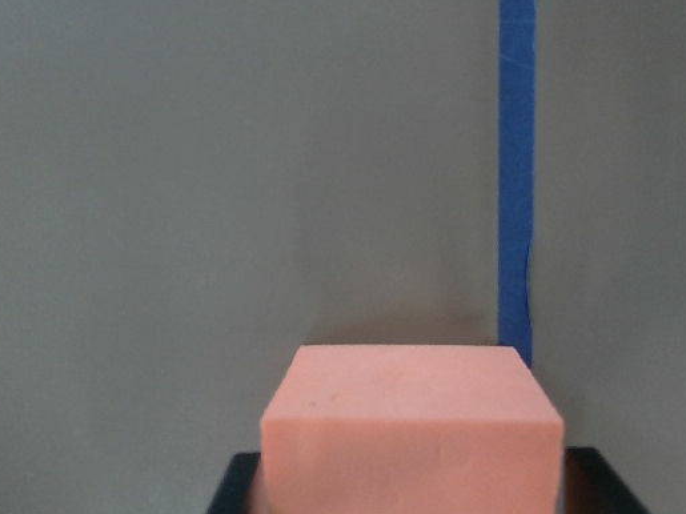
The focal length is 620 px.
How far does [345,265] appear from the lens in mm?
180

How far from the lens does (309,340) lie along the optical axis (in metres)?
0.184

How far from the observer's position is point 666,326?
17.5 centimetres

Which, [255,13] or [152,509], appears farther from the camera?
[152,509]

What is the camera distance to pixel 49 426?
19.4cm

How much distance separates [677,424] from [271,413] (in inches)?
4.93

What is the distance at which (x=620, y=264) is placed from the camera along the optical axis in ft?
0.570

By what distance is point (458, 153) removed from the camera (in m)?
0.174

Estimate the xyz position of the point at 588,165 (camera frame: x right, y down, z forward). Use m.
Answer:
(0.069, -0.026, 0.171)

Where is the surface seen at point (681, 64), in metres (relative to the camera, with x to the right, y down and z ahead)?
(0.093, -0.053, 0.166)

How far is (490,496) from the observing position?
0.120 metres

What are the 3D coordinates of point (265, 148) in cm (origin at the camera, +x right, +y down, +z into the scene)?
(-2.2, -3.1, 17.8)

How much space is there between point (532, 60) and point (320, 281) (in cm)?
8.6

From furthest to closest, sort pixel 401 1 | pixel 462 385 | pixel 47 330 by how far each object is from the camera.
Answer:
pixel 47 330
pixel 401 1
pixel 462 385

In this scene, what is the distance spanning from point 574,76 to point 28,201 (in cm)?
16.2

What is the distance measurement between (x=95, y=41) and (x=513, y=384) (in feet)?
0.485

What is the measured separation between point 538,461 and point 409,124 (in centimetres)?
9.7

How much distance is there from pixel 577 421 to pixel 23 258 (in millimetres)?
172

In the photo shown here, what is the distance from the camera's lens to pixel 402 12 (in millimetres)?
171

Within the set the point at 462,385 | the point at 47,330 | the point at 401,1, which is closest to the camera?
the point at 462,385

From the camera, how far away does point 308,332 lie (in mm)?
184

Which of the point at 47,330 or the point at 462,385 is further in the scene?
the point at 47,330

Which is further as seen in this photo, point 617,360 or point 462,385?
point 617,360
